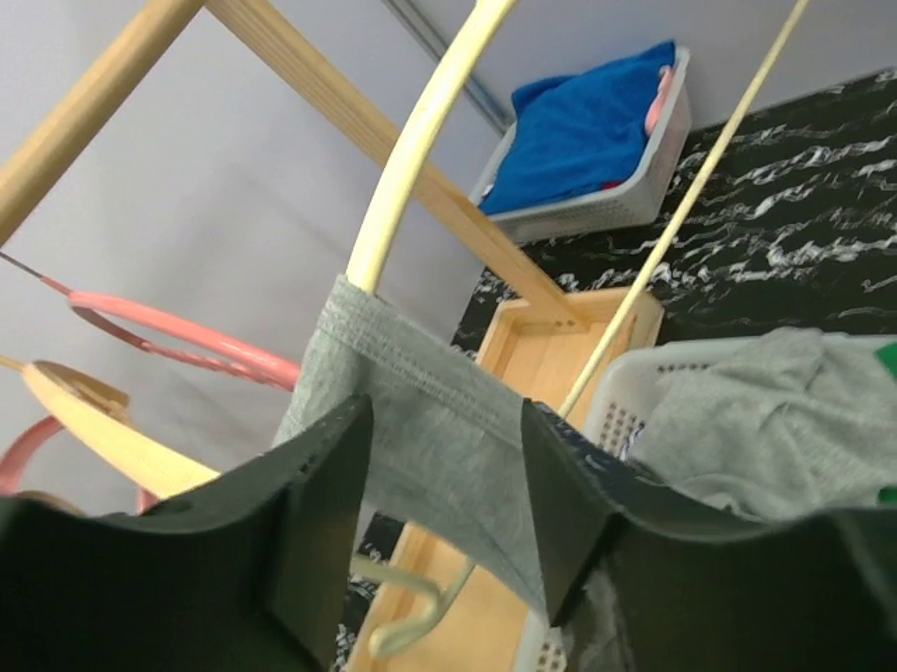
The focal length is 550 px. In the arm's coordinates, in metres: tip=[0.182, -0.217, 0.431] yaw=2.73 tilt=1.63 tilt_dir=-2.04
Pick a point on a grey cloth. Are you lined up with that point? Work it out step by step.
Grey cloth: pixel (446, 472)
Where the gripper would land if lowered straight down: (443, 411)
Offset right in the picture ≈ -0.013 m
Offset up in the picture ≈ -0.006 m
Picture right, in the arm's axes = (cos(yaw), sin(yaw)) = (cos(2.73), sin(2.73)) = (-0.916, 0.400)
Picture up, in the arm's axes = (-sin(yaw), cos(yaw)) = (-0.400, -0.916)
Move = offset right · picture right + offset up · picture up = -0.013 · (-0.916, 0.400) + (-0.006) · (-0.400, -0.916) = (0.014, 0.000) m
New position = tip + move = (0.182, -0.217) + (0.014, 0.000) = (0.196, -0.217) m
Distance to move = √(0.014² + 0.000²) = 0.014 m
Lined up (within 0.02 m)? 0.014 < 0.02, so yes
